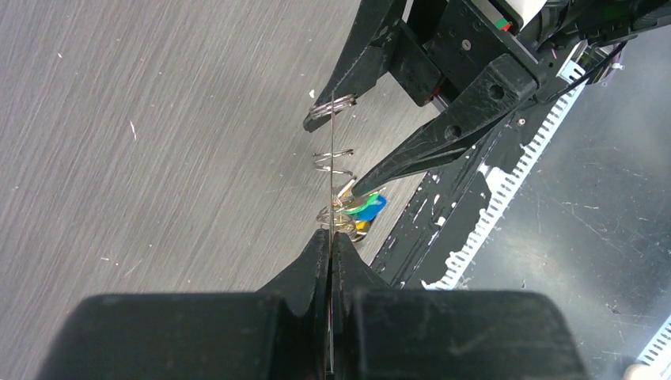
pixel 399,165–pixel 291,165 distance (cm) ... 28.1
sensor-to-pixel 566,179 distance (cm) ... 49.4
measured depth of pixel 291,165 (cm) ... 47.1
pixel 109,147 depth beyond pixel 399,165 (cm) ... 24.4
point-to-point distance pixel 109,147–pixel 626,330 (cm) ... 82.3
